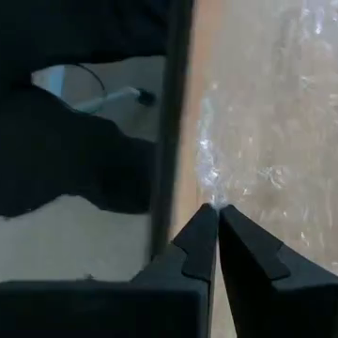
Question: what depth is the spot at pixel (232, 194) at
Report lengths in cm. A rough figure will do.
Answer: Approximately 18 centimetres.

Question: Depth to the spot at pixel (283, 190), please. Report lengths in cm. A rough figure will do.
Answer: Looks like 17 centimetres.

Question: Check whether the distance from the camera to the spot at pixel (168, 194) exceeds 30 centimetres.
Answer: Nope

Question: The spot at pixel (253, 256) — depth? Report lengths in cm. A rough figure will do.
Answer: I'd say 7 centimetres.

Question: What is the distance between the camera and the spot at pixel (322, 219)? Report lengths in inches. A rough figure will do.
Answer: Roughly 6 inches.

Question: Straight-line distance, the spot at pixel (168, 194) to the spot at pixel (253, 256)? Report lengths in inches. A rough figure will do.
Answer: I get 5 inches.

